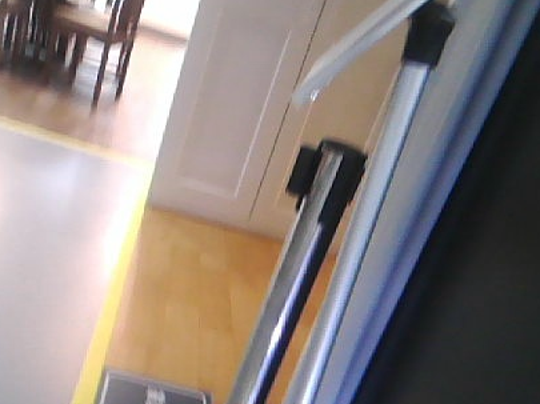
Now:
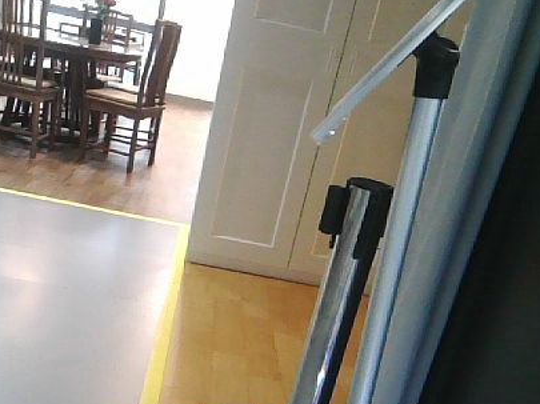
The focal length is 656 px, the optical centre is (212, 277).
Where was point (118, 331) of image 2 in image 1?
[71, 270]
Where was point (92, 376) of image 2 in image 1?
[41, 315]
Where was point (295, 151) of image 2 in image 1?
[267, 100]
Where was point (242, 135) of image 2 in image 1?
[214, 78]
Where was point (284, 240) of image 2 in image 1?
[248, 191]
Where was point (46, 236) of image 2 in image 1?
[2, 164]
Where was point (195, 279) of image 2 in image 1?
[155, 223]
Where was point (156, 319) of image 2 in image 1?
[111, 261]
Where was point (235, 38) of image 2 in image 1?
out of view
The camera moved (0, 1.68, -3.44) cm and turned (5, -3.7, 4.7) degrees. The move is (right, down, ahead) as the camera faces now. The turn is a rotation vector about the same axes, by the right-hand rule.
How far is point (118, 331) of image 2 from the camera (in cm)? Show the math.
Match in image 1: (71, 270)
Lens distortion: small
Without the rotation = (71, 270) rotated by (-5, 3.7, -4.7) degrees = (117, 337)
Parallax in y = 337 - 331 = 6 px, too small to triangulate
Depth by eye ≈ 225.5 cm
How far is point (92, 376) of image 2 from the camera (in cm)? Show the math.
Match in image 1: (41, 315)
Lens distortion: small
Without the rotation = (41, 315) rotated by (-5, 3.7, -4.7) degrees = (90, 384)
Parallax in y = 384 - 376 = 8 px, too small to triangulate
Depth by eye ≈ 194.6 cm
